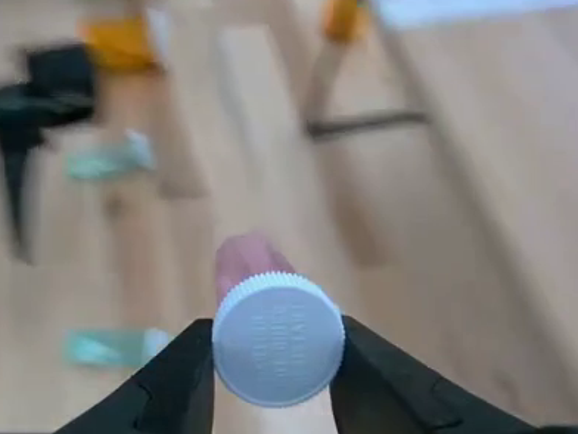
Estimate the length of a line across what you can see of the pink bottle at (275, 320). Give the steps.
Physical size ≈ 2.5 cm
Edges: (214, 320), (341, 320)
Apparent size = 341 - 214 = 127 px
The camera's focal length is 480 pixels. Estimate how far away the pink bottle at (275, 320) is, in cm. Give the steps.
Distance = focal length * physical size / apparent size = 480 * 2.5 / 127 = 9.4 cm
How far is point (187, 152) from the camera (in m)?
0.396
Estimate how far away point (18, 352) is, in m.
0.321
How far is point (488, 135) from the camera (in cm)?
23.0
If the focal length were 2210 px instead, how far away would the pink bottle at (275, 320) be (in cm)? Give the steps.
Distance = focal length * physical size / apparent size = 2210 * 2.5 / 127 = 43.5 cm
